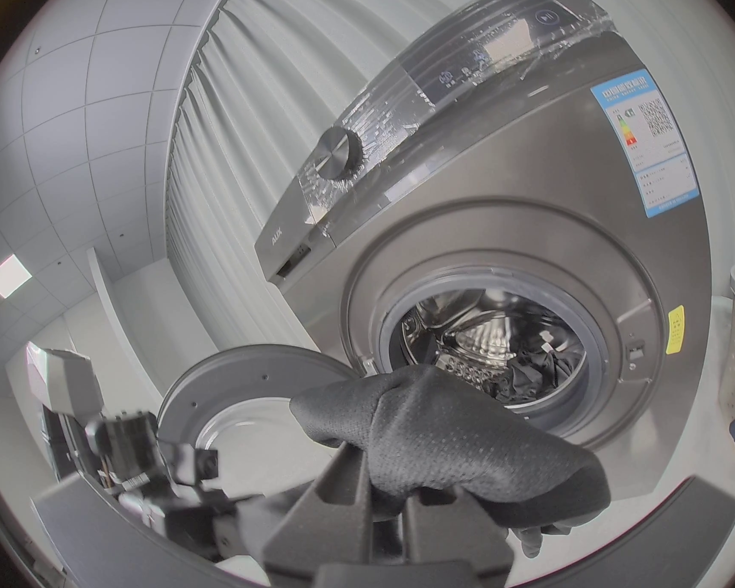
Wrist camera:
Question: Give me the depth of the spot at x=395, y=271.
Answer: 269 mm

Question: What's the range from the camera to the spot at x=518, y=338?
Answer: 536 mm

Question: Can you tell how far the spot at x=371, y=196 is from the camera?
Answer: 225 mm

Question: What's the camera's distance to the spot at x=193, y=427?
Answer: 268 mm

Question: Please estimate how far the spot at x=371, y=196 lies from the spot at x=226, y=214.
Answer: 1632 mm

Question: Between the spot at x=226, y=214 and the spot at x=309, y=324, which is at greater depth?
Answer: The spot at x=226, y=214

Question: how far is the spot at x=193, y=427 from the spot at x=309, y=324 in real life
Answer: 275 mm

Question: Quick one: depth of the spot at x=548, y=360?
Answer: 393 mm

